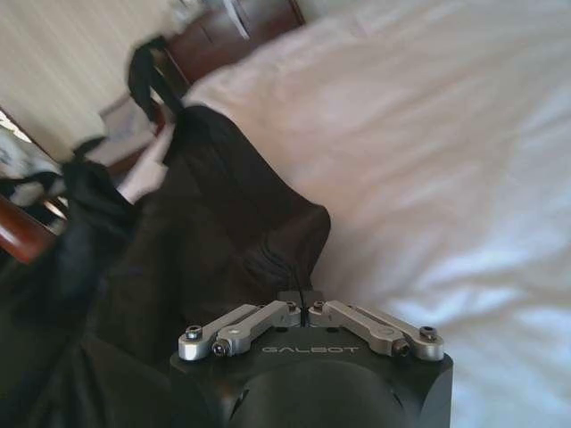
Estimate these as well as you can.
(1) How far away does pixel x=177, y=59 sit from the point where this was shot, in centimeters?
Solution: I'd say 302.2 centimeters.
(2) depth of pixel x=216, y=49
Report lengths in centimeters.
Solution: It's roughly 294.8 centimeters from the lens.
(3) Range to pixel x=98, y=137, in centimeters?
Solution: Approximately 389.8 centimeters.
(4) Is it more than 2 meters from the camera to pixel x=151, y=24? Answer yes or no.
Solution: yes
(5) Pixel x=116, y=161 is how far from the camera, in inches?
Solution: It's 130.4 inches away.
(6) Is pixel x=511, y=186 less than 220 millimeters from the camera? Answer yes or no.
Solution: no
